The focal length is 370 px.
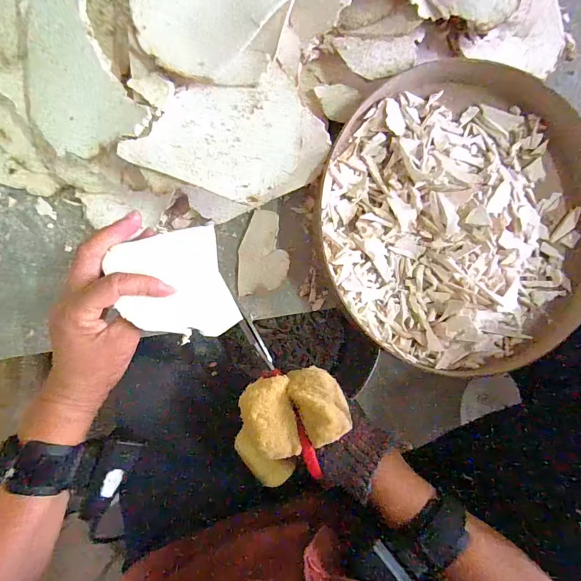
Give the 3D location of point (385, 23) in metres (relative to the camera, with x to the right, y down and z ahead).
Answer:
(0.090, -0.251, 0.357)

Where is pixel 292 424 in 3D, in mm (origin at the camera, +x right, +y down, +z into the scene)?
(2, 101, 269)

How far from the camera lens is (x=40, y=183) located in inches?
14.64

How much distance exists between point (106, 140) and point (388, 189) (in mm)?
257

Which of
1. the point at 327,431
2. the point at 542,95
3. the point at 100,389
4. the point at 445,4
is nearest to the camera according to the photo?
the point at 327,431

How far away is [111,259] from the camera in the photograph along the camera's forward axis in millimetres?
296

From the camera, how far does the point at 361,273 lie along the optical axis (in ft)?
1.218

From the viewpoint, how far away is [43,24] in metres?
0.311

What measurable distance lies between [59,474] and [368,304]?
301mm

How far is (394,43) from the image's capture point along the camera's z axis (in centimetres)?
36.5

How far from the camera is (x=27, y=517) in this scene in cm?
26.4

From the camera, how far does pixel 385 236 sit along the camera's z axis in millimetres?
369

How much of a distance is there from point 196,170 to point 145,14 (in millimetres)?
117

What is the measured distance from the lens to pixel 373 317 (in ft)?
1.206

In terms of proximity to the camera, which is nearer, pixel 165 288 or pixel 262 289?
pixel 165 288

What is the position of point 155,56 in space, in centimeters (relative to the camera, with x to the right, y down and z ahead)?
(-10.2, -17.6, 29.1)

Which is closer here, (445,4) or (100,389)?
(100,389)

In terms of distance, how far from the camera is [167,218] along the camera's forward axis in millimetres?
379

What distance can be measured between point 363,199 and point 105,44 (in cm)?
25.8

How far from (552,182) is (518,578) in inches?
14.83

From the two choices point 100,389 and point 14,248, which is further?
point 14,248

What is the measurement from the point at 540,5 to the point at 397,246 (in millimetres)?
264

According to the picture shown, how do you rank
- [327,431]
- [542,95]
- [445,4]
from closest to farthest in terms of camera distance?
1. [327,431]
2. [445,4]
3. [542,95]
